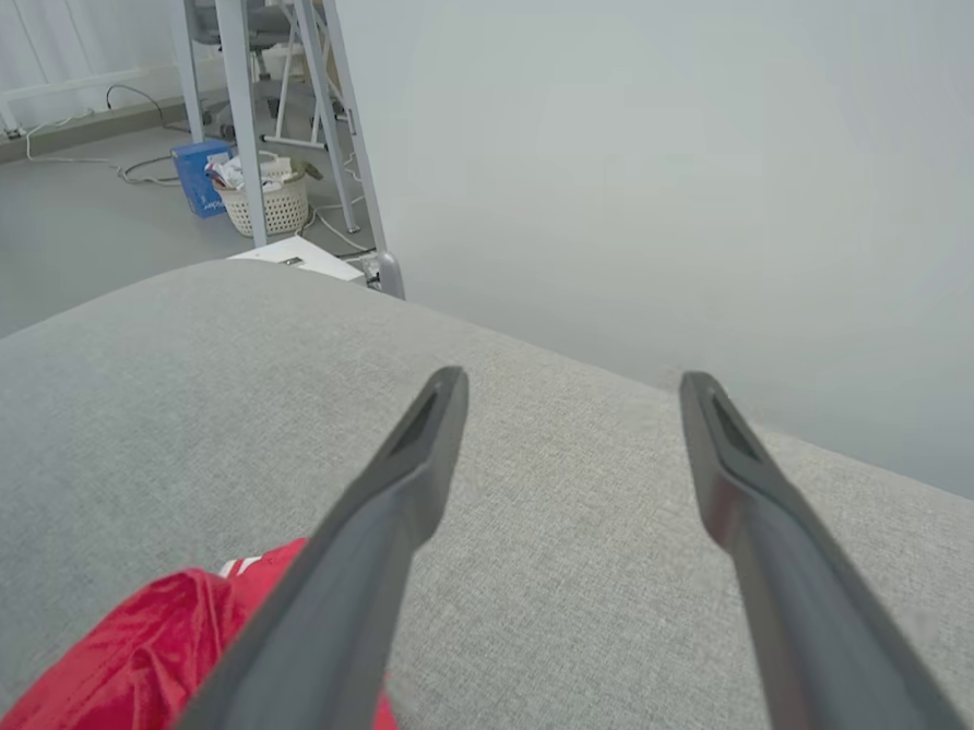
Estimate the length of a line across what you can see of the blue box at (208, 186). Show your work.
Real size: about 22.3 cm
Edge pixels: (199, 143), (215, 214)
Size in pixels = sqrt((215 - 199)^2 + (214 - 143)^2) = 73 px
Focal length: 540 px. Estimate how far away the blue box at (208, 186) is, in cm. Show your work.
Distance = focal length * real size / size in pixels = 540 * 22.3 / 73 = 165.0 cm
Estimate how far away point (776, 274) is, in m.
0.489
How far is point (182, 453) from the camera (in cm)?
33.3
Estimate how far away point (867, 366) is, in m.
0.480
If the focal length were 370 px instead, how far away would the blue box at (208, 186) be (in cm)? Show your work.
Distance = focal length * real size / size in pixels = 370 * 22.3 / 73 = 113.0 cm
